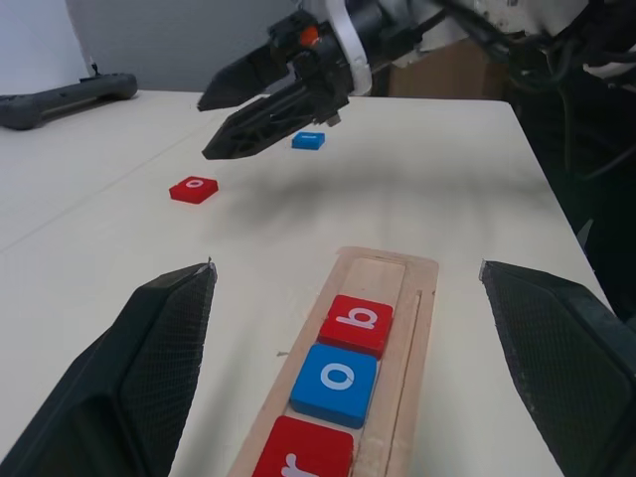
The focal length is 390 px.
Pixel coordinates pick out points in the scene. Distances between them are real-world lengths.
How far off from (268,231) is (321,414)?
16.9cm

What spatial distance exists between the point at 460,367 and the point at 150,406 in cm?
15.2

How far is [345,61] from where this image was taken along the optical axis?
22.8cm

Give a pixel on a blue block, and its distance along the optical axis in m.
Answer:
(308,140), 0.410 m

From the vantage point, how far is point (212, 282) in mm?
105

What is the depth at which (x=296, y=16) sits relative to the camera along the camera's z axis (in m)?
0.234

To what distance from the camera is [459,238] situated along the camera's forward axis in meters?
0.262

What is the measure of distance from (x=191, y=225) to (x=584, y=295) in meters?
0.264

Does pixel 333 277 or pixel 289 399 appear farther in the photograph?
pixel 333 277

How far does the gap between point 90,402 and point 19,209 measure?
1.137 feet

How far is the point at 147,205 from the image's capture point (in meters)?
0.322

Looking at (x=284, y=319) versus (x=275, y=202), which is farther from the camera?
(x=275, y=202)

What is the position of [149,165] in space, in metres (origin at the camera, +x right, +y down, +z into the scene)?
(-0.170, -0.078, 0.394)

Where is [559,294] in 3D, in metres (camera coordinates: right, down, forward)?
(0.046, 0.010, 0.073)

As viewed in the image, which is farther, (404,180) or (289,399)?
(404,180)

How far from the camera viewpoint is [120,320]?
0.069 m

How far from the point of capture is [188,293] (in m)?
0.085

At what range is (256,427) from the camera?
12.8cm
